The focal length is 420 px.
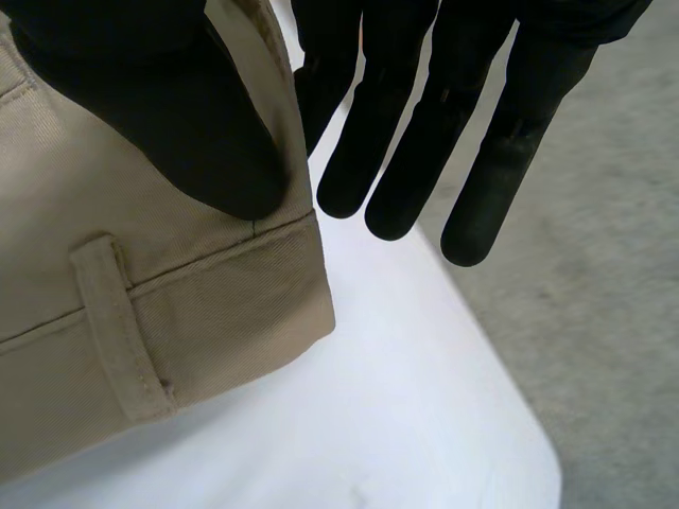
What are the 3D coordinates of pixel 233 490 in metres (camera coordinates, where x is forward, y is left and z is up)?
(0.258, 0.063, -0.149)

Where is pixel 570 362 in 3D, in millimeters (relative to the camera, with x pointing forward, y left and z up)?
(603, -341, -162)

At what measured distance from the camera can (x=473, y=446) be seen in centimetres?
48.0

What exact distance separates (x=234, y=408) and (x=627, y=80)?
557mm

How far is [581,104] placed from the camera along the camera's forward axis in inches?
20.56

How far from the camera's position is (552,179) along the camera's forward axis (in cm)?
56.0

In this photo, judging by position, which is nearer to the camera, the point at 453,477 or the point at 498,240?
the point at 453,477

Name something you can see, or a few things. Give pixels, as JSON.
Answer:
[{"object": "fabric", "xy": [106, 265]}]

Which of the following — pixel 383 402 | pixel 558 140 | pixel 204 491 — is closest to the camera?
pixel 204 491

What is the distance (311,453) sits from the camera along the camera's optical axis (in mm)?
310

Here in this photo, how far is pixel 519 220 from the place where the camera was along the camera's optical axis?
594 millimetres

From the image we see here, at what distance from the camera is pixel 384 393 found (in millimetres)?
404

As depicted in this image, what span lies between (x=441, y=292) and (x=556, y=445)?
12.18 inches

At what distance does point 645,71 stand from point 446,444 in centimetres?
48.0

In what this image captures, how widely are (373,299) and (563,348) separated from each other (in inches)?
12.96

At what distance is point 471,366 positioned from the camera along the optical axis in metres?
0.570

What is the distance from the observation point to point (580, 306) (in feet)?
1.894

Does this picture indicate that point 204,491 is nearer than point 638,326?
Yes
